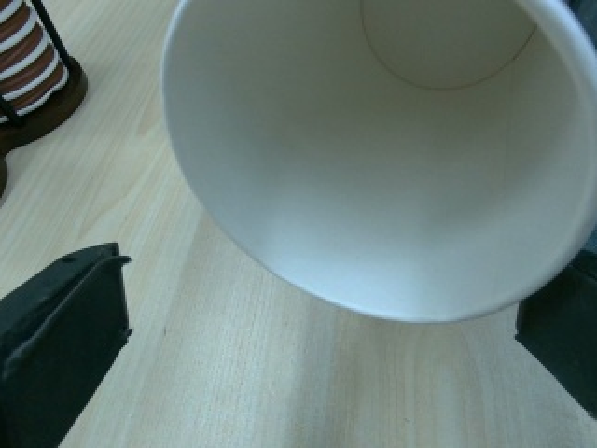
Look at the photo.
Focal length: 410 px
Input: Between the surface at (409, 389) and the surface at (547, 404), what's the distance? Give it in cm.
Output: 5.2 centimeters
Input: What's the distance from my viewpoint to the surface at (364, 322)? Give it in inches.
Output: 7.3 inches
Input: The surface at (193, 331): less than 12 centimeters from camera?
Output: no
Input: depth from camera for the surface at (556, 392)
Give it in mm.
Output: 161 millimeters
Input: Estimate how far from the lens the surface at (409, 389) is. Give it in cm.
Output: 16.7 centimeters
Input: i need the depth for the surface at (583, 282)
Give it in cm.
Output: 6.7 centimeters
